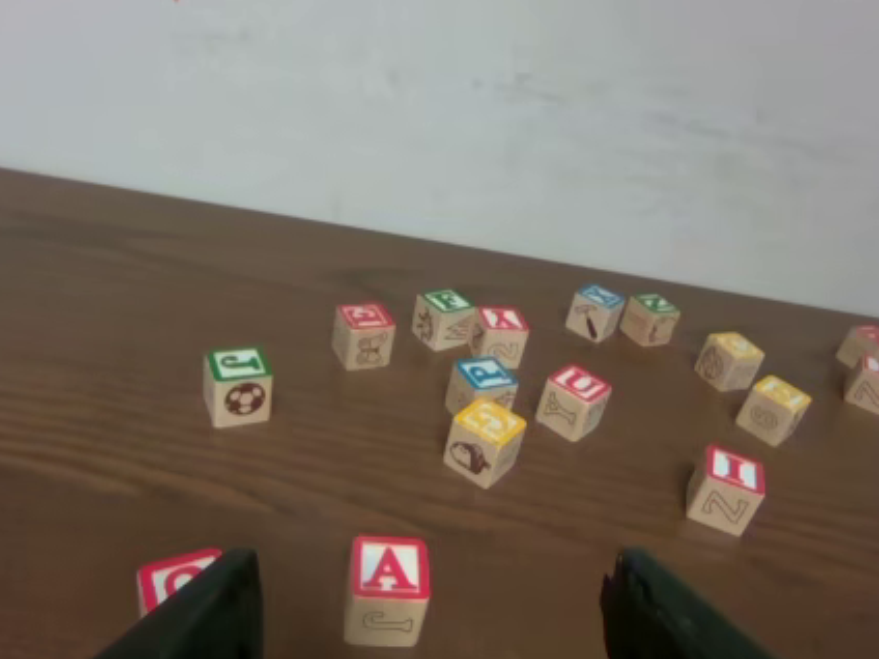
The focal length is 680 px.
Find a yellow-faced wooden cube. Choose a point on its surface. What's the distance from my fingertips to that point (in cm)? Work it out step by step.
Where the fingertips would meet: pixel (423, 585), depth ~ 9.5 cm
Yellow-faced wooden cube: pixel (730, 357), depth ~ 47.0 cm
Forward = object depth - fingertip depth = 47.0 - 9.5 = 37.5 cm
Right of the fingertips ~ 21.1 cm
Down from the fingertips ~ -2.6 cm
Straight-line distance = sqrt(forward**2 + right**2 + down**2) = sqrt(37.5**2 + 21.1**2 + (-2.6)**2) = 43.1 cm
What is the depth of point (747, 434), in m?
0.442
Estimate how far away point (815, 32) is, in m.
0.532
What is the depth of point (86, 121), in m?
0.572
